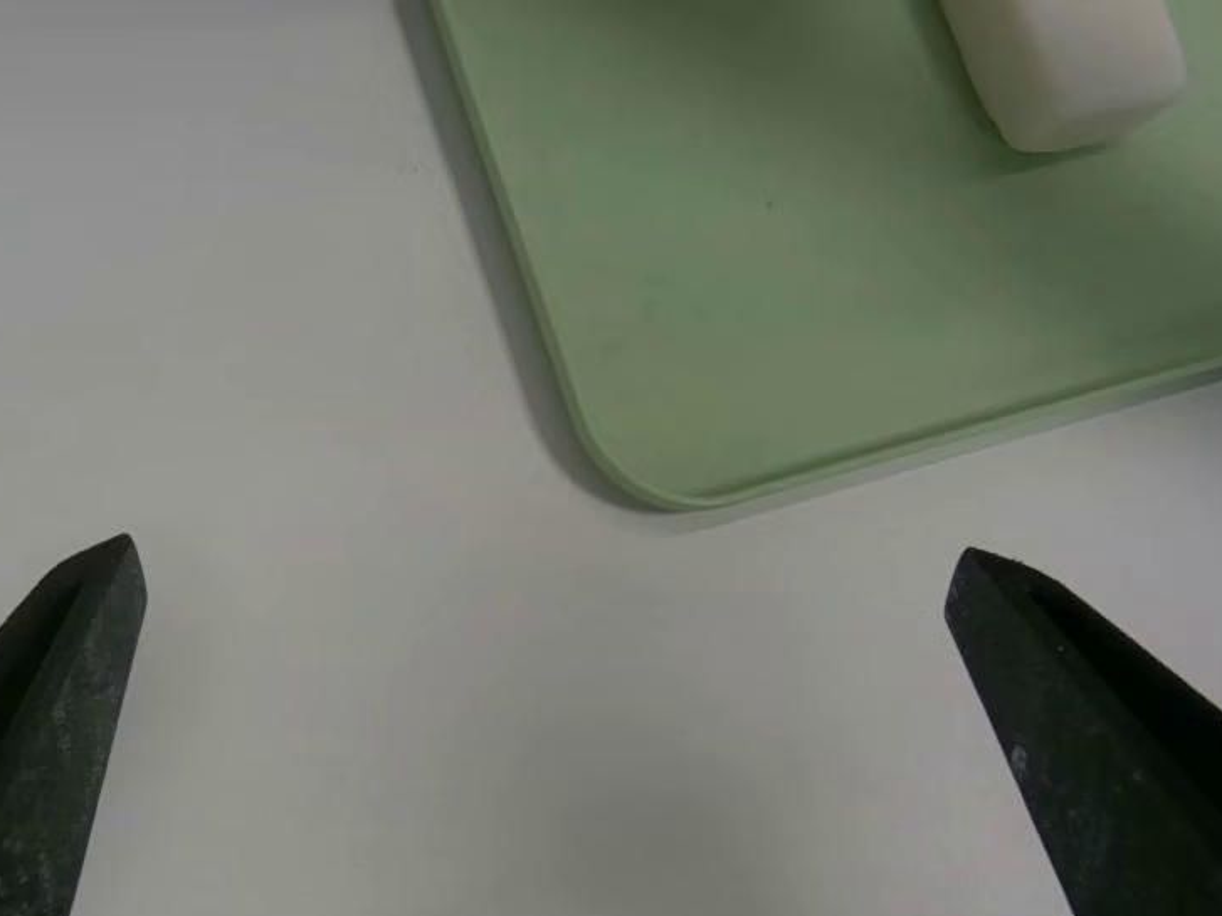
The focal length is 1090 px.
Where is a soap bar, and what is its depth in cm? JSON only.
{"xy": [1056, 68], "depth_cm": 32.7}
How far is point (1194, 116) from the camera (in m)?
0.374
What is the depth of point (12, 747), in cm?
8.8
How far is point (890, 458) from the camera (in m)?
0.316
